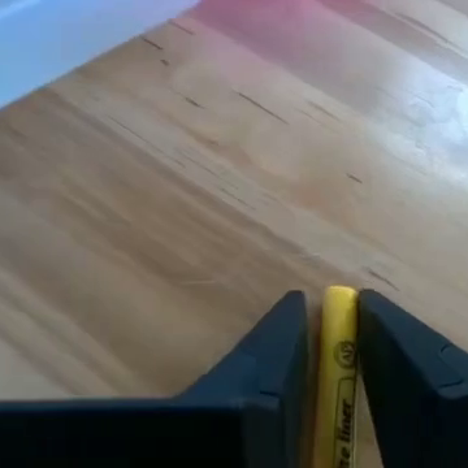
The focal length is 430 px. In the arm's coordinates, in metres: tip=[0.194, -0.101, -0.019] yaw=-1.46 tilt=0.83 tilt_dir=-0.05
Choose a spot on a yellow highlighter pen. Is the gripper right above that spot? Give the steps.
Yellow highlighter pen: at (332, 378)
Spot straight below the gripper: (329, 307)
Offset right in the image ~ -0.001 m
Offset up in the image ~ -0.018 m
Image right, in the arm's axes = (cos(yaw), sin(yaw)) = (cos(-1.46), sin(-1.46)) = (0.111, -0.994)
Image up, in the arm's axes = (-sin(yaw), cos(yaw)) = (0.994, 0.111)
Move = offset right * image right + offset up * image up = -0.001 * (0.111, -0.994) + (-0.018) * (0.994, 0.111) = (-0.018, -0.001) m
Target = tip + move = (0.194, -0.101) + (-0.018, -0.001) = (0.176, -0.102) m
Distance to move = sqrt((-0.018)**2 + (-0.001)**2) = 0.018 m
Lined up (within 0.02 m)? 0.018 < 0.02, so yes
